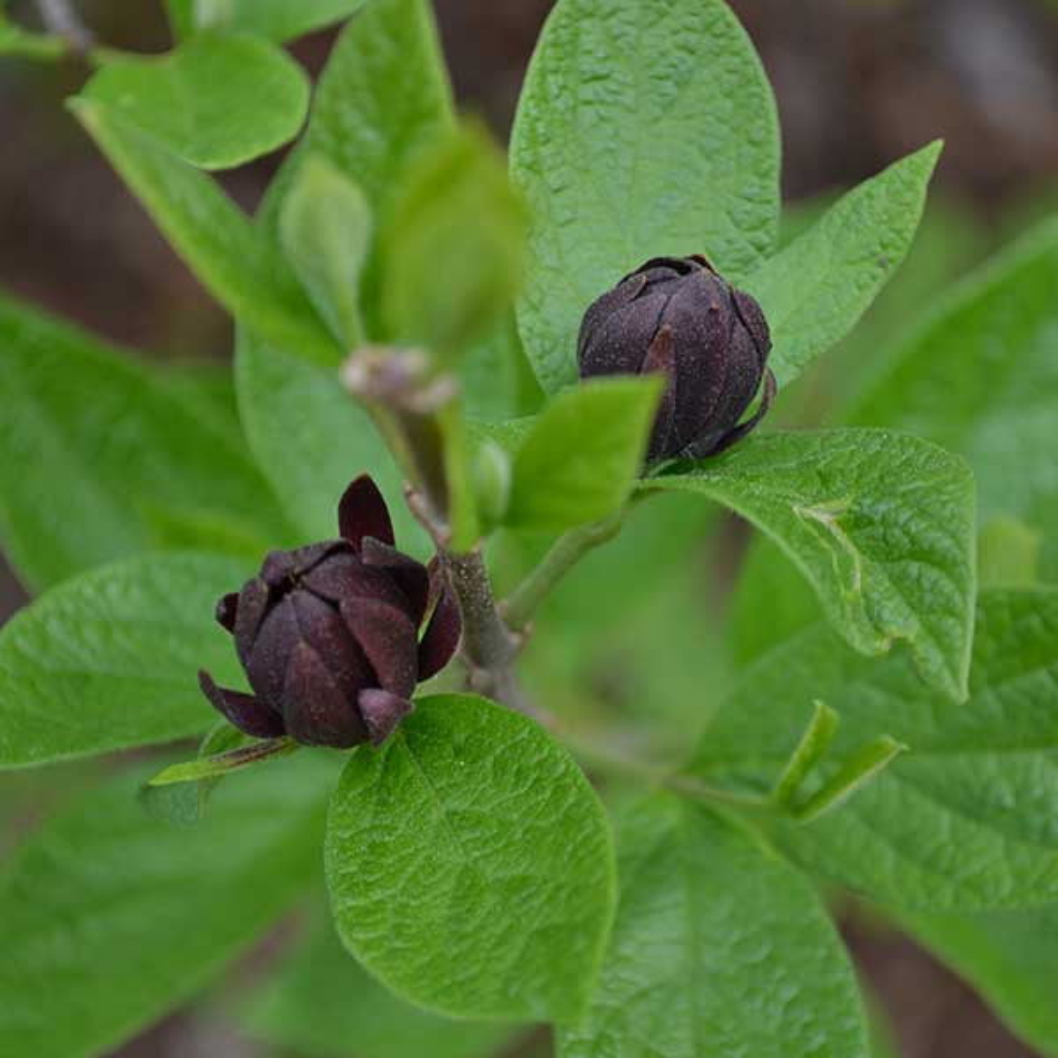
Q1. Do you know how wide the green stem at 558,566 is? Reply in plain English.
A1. The breadth of the green stem at 558,566 is about 0.4 centimeters.

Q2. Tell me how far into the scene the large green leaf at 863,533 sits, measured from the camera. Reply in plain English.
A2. In camera coordinates, the large green leaf at 863,533 has a depth of 31.1 centimeters.

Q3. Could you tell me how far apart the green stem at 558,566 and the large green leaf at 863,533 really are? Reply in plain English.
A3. From the green stem at 558,566 to the large green leaf at 863,533 it is 4.9 centimeters.

